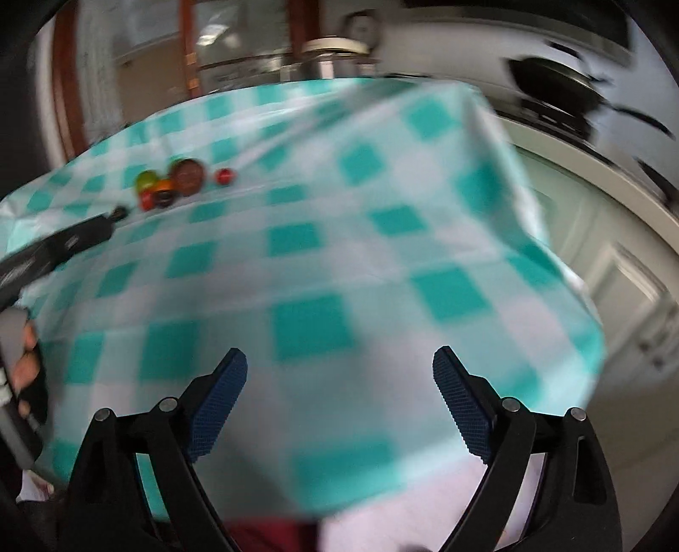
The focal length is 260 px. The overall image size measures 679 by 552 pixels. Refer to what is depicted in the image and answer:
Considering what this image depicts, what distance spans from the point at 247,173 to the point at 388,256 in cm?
32.2

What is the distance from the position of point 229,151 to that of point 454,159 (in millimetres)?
423

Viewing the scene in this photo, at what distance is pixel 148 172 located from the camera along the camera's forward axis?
370 millimetres

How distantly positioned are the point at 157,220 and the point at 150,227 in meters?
0.020

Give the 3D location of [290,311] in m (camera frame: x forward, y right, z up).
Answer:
(0.195, -0.037, -0.021)

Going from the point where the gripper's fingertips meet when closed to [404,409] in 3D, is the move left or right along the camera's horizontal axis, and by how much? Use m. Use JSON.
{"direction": "right", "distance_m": 0.036}

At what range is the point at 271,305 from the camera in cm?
19.9

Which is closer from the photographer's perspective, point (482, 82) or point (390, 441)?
point (390, 441)

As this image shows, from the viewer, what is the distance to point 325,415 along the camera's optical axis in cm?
13.7

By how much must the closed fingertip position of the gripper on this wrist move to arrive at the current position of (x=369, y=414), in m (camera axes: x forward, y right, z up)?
(0.007, 0.016, -0.039)

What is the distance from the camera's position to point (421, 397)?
0.466 ft

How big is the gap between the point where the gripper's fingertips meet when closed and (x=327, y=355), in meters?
0.040

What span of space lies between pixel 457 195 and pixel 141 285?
36.9 cm

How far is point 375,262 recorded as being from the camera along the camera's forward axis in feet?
0.760

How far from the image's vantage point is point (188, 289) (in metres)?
0.215

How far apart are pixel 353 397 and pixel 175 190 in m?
0.425

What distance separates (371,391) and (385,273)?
0.106m

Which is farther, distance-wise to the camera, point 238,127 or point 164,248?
point 238,127

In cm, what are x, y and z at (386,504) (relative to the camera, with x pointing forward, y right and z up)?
(9.7, 2.4, -11.3)

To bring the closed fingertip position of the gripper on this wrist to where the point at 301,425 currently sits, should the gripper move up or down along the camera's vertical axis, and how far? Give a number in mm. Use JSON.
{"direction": "down", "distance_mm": 44}

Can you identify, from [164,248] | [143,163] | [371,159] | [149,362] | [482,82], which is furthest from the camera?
[482,82]

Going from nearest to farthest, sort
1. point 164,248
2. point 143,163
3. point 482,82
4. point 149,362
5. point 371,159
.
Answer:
point 149,362
point 164,248
point 371,159
point 143,163
point 482,82

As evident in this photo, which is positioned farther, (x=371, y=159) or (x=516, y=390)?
(x=371, y=159)

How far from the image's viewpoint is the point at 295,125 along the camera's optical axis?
432 millimetres

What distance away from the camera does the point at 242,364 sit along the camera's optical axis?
4.11 inches

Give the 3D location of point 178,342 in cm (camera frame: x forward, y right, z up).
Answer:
(17.3, -12.6, -4.6)

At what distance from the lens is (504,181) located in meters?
0.229
